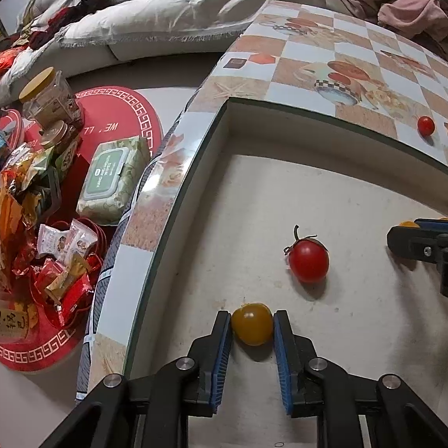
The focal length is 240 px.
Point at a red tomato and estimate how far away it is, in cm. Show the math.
Location: (308, 256)
Edge pixels: (292, 244), (324, 276)
Span in pixels = sqrt((324 - 292)^2 + (276 - 244)^2) = 45 px
Real span: about 2.4 cm
Depth = focal length * real span / span in pixels = 240 * 2.4 / 45 = 12.8 cm
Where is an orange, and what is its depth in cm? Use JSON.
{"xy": [251, 321], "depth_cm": 11.0}
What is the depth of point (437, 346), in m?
0.126
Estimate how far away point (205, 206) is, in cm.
15.1
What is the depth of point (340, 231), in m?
0.148
